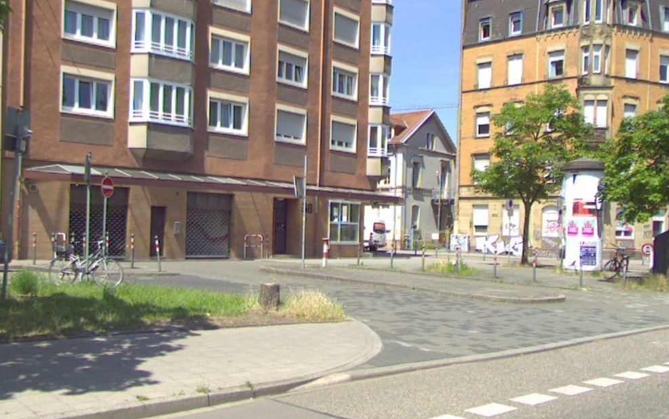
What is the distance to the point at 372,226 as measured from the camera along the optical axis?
51.6 meters

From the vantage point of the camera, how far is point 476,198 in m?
50.8

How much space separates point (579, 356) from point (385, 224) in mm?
43808

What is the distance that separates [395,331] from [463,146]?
42.4 meters

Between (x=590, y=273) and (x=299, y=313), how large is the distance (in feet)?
55.2

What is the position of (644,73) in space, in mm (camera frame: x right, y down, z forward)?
(20550, -8646, 47230)

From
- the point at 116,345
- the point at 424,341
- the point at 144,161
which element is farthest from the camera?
the point at 144,161

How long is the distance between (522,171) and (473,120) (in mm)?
21161

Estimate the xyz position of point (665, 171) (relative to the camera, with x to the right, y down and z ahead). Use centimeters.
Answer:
(938, -102, 2010)

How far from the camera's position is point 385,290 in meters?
17.1

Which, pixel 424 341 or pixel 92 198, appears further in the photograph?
pixel 92 198

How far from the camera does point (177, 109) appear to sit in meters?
27.9

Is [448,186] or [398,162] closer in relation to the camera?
[398,162]

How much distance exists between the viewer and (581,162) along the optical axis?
2506cm

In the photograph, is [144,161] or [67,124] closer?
[67,124]

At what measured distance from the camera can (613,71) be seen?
46.1 meters

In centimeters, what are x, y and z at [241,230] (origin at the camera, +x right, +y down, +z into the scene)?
(-425, 90, 3025)

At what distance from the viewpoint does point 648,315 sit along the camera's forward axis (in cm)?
1413

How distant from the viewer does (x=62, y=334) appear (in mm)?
8037

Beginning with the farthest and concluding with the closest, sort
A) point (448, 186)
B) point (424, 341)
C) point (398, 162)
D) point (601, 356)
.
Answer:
1. point (448, 186)
2. point (398, 162)
3. point (424, 341)
4. point (601, 356)

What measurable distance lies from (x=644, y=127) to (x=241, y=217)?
16429 mm

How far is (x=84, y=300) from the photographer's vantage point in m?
10.9

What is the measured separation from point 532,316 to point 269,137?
20012 millimetres
